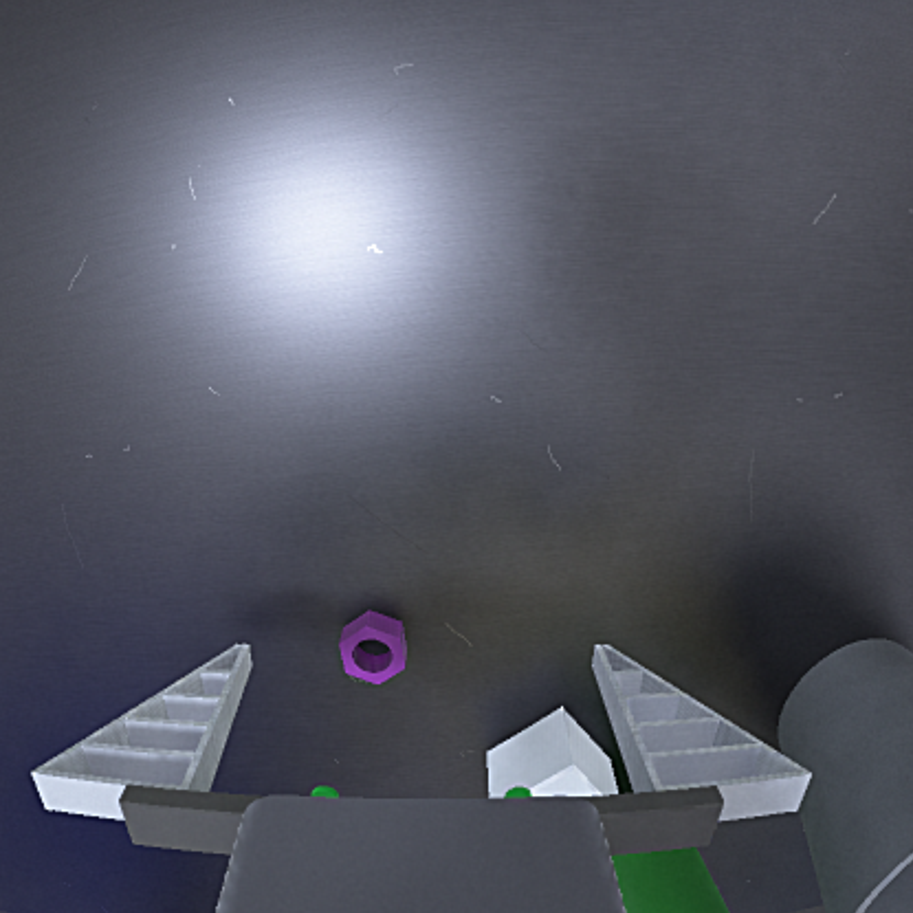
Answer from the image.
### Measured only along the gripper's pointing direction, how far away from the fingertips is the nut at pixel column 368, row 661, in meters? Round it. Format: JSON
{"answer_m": 0.04}

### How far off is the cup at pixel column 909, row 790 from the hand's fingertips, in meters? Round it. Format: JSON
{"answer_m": 0.14}

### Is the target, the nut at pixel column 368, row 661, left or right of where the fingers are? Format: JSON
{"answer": "left"}

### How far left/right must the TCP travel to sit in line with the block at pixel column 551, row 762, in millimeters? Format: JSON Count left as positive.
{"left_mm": -41}

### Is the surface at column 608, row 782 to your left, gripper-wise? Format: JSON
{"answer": false}

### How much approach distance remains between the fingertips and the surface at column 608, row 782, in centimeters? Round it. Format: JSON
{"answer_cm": 2}

